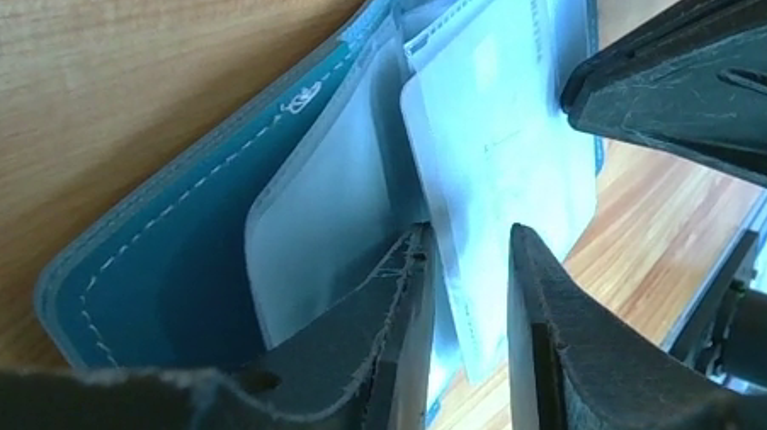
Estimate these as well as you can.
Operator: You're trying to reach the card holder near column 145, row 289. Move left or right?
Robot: It's left for the card holder near column 145, row 289.
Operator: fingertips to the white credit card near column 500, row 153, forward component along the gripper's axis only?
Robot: Approximately 2.1cm.
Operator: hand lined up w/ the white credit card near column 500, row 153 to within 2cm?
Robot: yes
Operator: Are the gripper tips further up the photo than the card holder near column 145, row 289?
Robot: Yes.
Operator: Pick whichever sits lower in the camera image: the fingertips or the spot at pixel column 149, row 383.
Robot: The spot at pixel column 149, row 383 is lower in the camera image.
